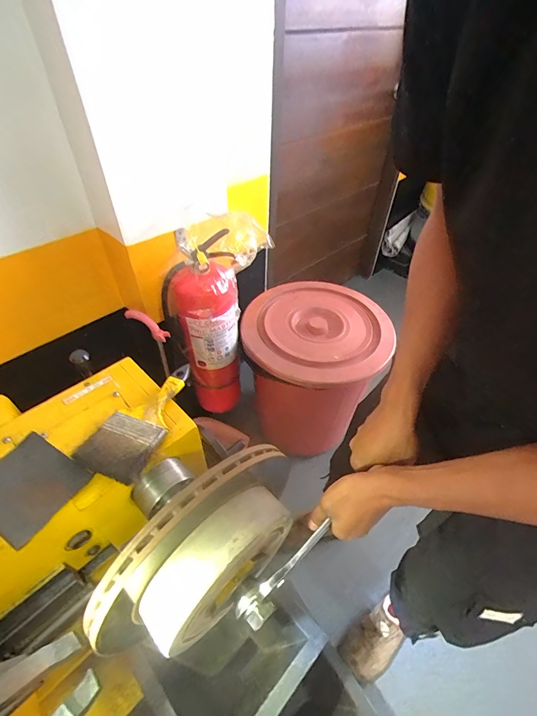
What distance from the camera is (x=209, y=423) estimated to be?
131.5 centimetres

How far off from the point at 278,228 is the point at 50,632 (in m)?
1.40

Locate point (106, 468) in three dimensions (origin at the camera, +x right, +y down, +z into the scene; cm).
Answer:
(-22.2, 15.1, 46.9)

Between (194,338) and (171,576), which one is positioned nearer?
(171,576)

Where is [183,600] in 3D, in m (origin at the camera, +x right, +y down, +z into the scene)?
(-0.094, 0.267, 0.377)

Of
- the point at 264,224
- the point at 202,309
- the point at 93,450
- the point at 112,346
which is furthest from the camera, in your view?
the point at 264,224

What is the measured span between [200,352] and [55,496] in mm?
580

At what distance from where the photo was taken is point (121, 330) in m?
1.04

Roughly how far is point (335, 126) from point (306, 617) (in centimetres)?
171.5

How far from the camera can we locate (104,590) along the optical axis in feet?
1.19

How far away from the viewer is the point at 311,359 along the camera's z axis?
98.5 centimetres

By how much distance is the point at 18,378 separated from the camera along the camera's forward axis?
35.78 inches

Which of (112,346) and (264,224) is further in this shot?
(264,224)

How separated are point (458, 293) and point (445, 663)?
3.598ft

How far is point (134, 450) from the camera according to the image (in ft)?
1.59

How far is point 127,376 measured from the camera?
0.62m

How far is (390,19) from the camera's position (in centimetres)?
139.3

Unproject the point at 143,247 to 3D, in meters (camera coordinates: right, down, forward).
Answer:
(-0.301, -0.265, 0.822)

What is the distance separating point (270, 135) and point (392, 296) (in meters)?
1.54

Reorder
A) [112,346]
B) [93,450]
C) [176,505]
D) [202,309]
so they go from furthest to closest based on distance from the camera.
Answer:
[112,346]
[202,309]
[93,450]
[176,505]

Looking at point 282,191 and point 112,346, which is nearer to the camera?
point 112,346

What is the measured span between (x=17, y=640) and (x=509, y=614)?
738 mm

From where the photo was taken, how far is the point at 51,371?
3.154ft
